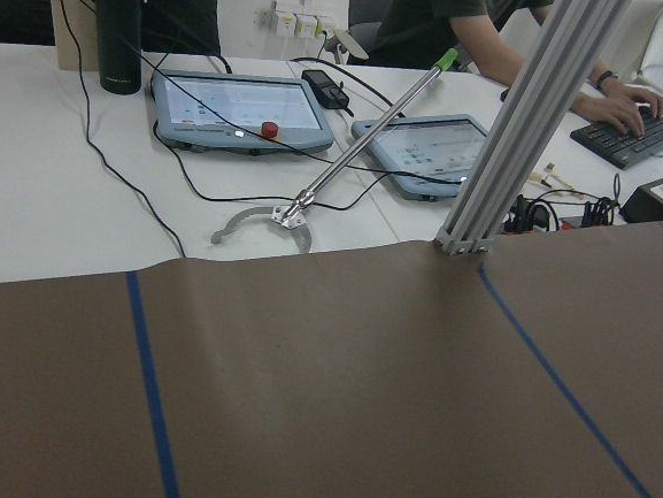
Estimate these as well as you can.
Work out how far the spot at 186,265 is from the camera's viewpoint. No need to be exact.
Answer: 21 inches
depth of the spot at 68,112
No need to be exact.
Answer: 34 inches
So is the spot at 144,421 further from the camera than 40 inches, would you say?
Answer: no
